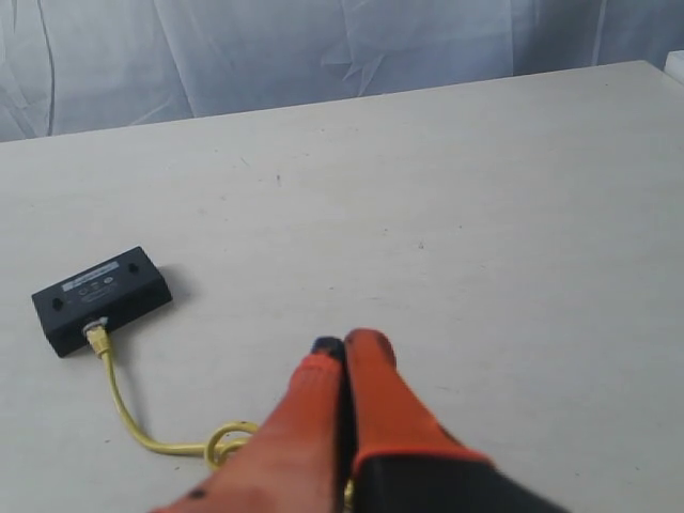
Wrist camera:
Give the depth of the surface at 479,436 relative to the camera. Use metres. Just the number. 0.277
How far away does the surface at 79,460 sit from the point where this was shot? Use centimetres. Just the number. 29.5
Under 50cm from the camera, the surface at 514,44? No
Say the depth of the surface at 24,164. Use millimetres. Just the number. 614
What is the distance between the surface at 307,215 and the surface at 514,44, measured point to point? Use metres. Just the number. 0.459
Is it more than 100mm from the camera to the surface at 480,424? Yes
